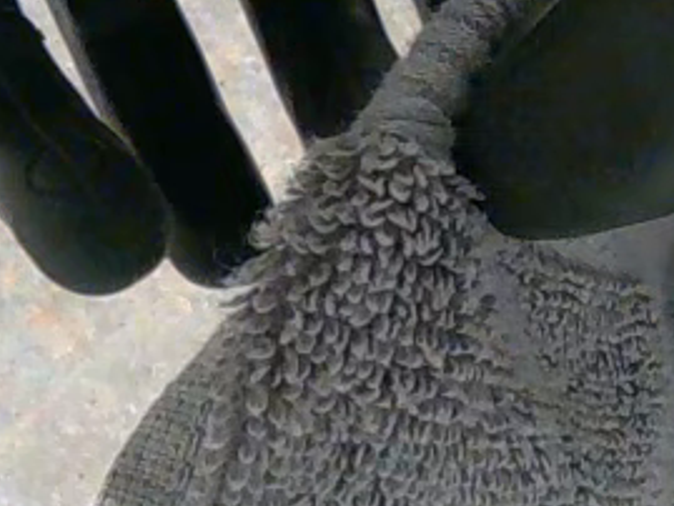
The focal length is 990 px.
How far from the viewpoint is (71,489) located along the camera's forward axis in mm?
651

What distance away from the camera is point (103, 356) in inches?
25.63

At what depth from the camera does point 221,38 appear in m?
0.656

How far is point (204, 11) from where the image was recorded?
0.653 m

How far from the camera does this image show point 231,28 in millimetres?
659

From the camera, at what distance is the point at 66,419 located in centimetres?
64.8

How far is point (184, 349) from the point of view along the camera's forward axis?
26.13 inches

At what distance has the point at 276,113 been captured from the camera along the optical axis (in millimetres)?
669

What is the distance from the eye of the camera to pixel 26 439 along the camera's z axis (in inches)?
25.30
